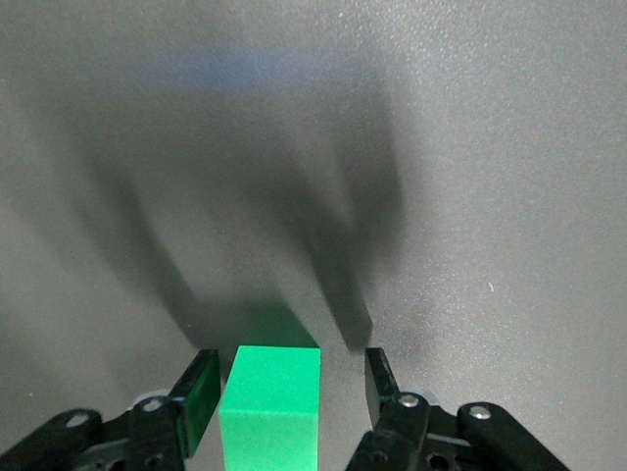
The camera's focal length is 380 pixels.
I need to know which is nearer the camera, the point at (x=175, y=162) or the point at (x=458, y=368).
point at (x=175, y=162)
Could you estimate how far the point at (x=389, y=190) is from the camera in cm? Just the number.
13.2
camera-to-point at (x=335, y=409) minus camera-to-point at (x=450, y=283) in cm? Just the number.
2.7
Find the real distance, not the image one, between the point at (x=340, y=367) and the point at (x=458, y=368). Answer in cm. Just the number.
5.1
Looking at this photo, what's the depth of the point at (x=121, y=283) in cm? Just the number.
15.0
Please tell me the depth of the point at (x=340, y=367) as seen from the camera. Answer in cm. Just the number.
16.3
